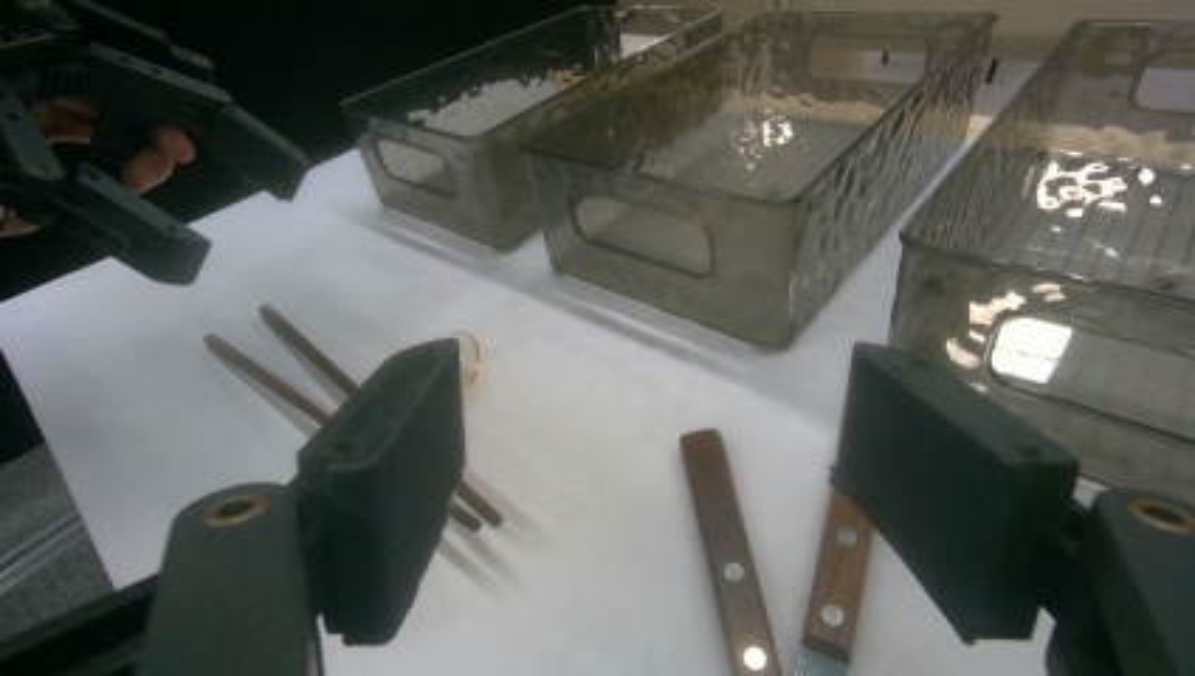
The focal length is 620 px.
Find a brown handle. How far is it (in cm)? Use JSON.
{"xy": [835, 598], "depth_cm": 18.0}
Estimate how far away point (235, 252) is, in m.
0.448
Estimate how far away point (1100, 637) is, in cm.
5.6
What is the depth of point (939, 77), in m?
0.317
